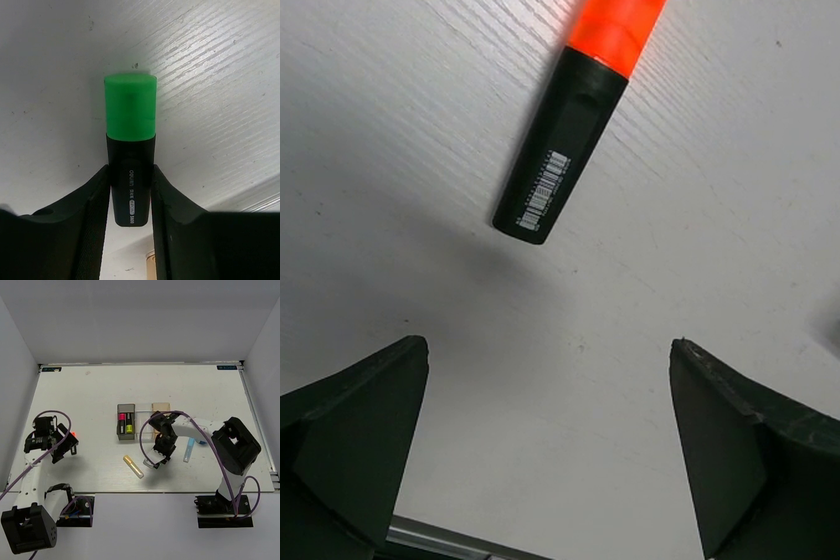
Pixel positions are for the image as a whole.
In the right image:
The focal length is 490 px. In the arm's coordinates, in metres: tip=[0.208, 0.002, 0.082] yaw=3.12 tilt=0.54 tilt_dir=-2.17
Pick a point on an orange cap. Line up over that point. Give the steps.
Orange cap: at (616, 30)
Where the gripper would land: (499, 263)
Error right in the picture: about 0.043 m
Error up in the picture: about 0.090 m
Picture right, in the arm's axes = (cos(yaw), sin(yaw)) = (cos(3.12), sin(3.12)) = (-1.000, 0.022)
Picture up, in the arm's axes = (-sin(yaw), cos(yaw)) = (-0.022, -1.000)
Move = error right * picture right + error up * picture up = 0.043 * (-1.000, 0.022) + 0.090 * (-0.022, -1.000) = (-0.045, -0.089) m
Goal = tip + move = (0.208, 0.002) + (-0.045, -0.089) = (0.163, -0.087) m
Length of the move = sqrt((-0.045)^2 + (-0.089)^2) = 0.100 m
Already lined up (within 0.02 m)? 0.100 >= 0.02, so no
